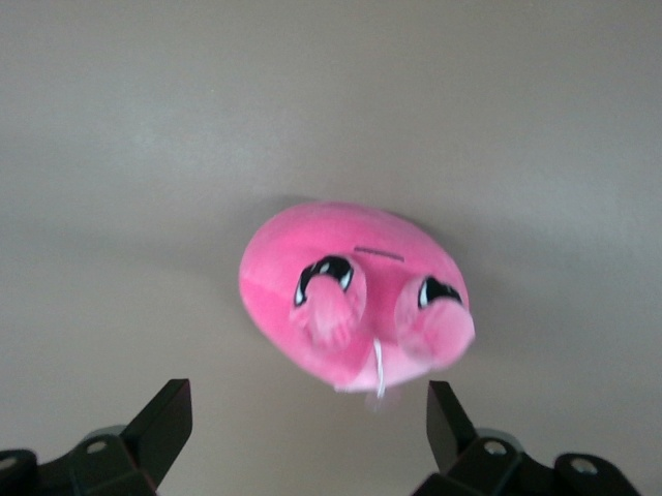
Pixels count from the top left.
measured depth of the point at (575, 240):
0.39 m
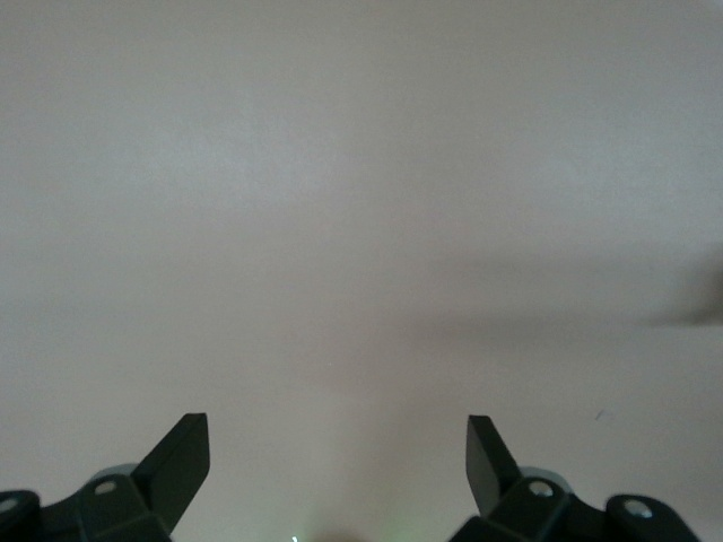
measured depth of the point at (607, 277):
0.62 m
